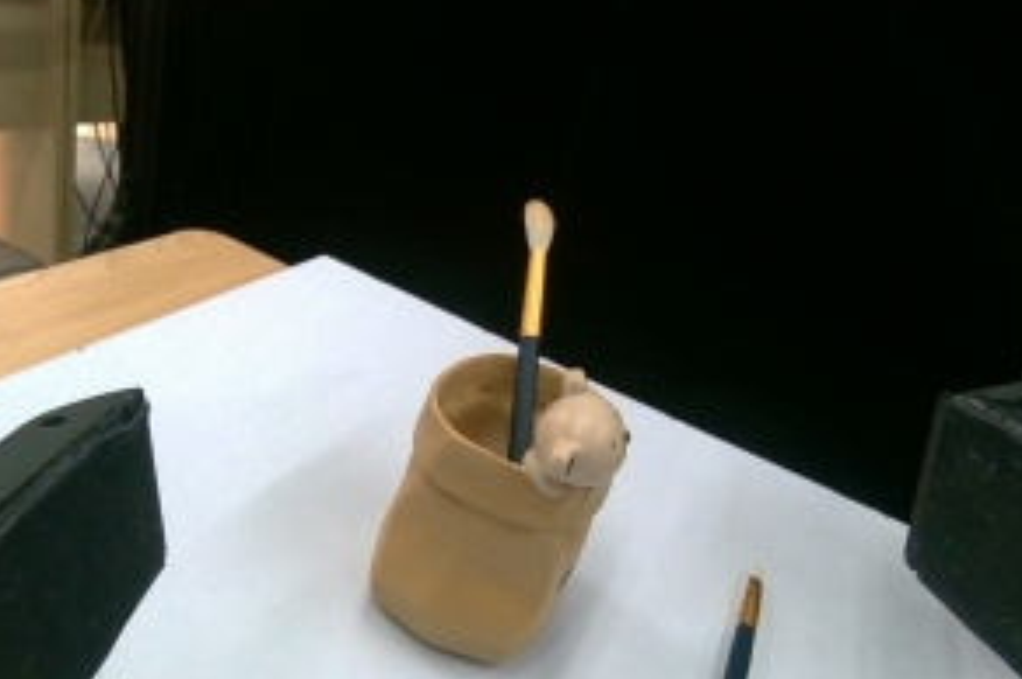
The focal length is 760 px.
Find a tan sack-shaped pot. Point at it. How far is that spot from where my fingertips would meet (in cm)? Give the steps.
Where the fingertips would meet: pixel (519, 452), depth ≈ 11.4 cm
Tan sack-shaped pot: pixel (484, 533), depth ≈ 23.3 cm
Forward = object depth - fingertip depth = 23.3 - 11.4 = 11.9 cm
Right of the fingertips ≈ 0.0 cm
Down from the fingertips ≈ 3.3 cm
Total distance = √(forward² + right² + down²) = √(11.9² + 0.0² + 3.3²) = 12.3 cm
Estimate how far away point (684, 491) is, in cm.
38.1
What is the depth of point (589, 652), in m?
0.28
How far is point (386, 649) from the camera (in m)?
0.25
